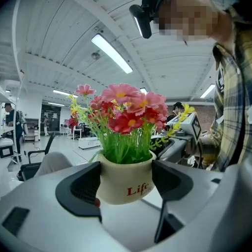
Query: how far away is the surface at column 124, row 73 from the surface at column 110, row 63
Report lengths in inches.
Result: 26.6 inches.
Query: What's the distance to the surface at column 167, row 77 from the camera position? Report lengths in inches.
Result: 90.8 inches.
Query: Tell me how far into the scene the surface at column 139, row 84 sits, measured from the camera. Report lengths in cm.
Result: 320.4 centimetres.
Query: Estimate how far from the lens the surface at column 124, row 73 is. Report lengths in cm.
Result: 253.2 centimetres.
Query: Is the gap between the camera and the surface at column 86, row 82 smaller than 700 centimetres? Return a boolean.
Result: True
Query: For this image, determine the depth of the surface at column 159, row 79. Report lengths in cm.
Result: 254.0 centimetres.
